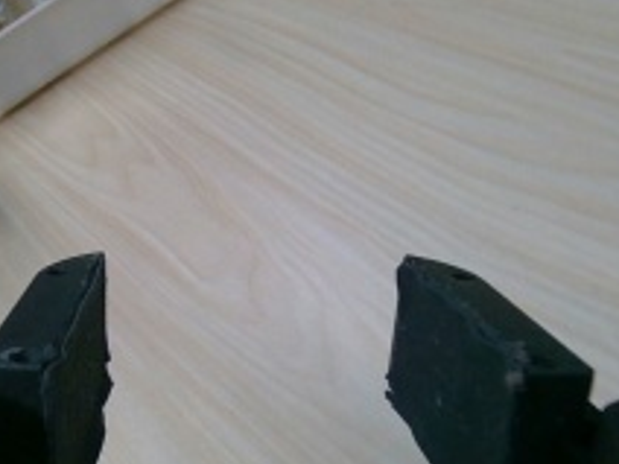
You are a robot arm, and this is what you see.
Prompt: what depth is the spot at column 605, row 30 at
Use meters. Return JSON.
Response: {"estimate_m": 0.319}

Prompt: Which is closest to the camera between the spot at column 474, row 234 and the spot at column 521, row 59? Return JSON.
Response: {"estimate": "spot at column 474, row 234"}

Prompt: Depth estimate for the spot at column 132, row 100, please. Use meters. Return JSON.
Response: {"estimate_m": 0.363}

Prompt: The spot at column 500, row 217 or the spot at column 159, row 65: which one is nearer the camera? Return JSON.
Response: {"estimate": "spot at column 500, row 217"}

